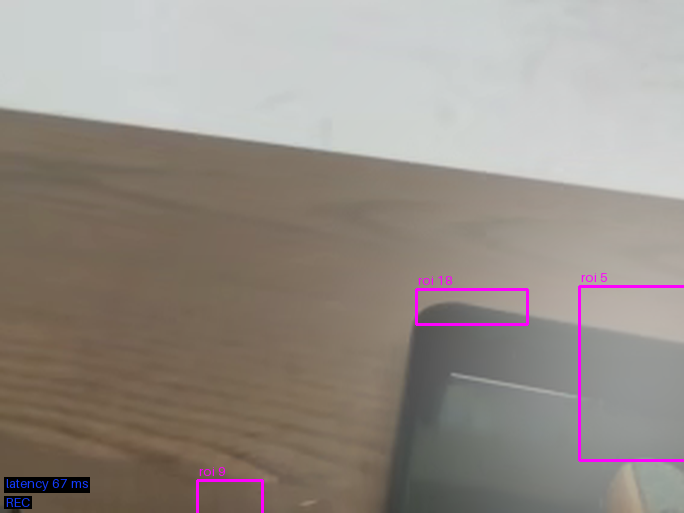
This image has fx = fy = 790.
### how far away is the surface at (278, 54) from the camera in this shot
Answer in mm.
approx. 584 millimetres

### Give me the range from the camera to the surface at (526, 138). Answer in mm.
approx. 598 millimetres

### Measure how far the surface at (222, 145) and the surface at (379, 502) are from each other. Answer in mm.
approx. 361 millimetres

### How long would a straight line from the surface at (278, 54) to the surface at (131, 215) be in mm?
approx. 175 millimetres

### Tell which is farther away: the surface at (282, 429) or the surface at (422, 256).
the surface at (422, 256)

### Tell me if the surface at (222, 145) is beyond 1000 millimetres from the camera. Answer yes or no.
no

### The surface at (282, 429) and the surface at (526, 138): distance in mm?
approx. 346 millimetres

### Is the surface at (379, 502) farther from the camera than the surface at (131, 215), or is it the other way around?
the surface at (131, 215)

